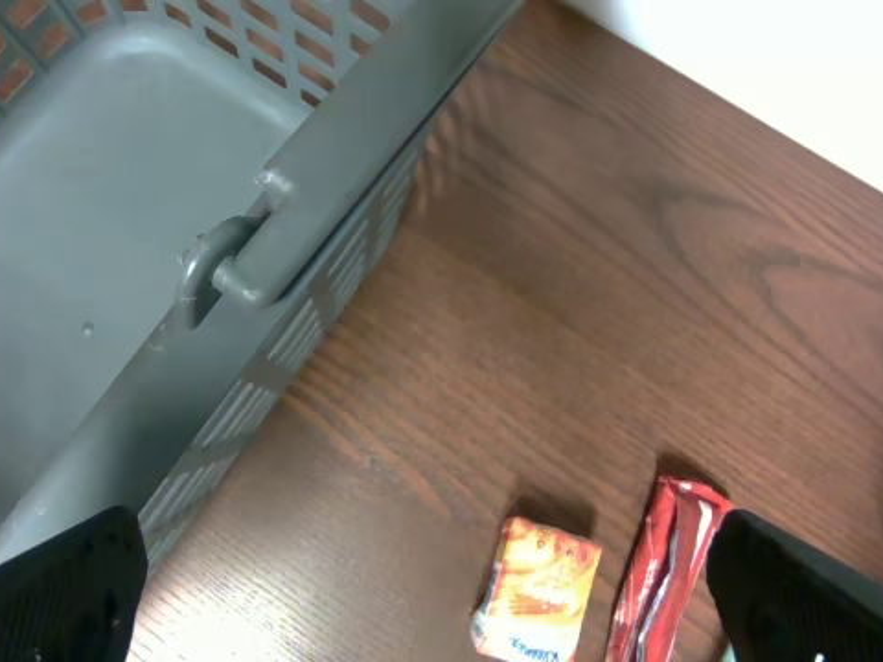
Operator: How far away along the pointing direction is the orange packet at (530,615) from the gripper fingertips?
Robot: 15.1 centimetres
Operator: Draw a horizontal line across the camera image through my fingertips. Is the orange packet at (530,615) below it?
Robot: yes
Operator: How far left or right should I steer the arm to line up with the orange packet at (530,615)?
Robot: 5.9 centimetres to the right
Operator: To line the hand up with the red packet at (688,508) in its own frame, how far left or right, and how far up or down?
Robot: 15.6 centimetres to the right, then 17.3 centimetres down
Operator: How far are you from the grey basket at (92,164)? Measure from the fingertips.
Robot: 33.3 centimetres
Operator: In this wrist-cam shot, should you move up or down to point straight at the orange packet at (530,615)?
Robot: down
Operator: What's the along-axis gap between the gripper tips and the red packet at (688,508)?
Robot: 19.6 centimetres
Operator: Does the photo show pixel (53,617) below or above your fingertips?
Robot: below
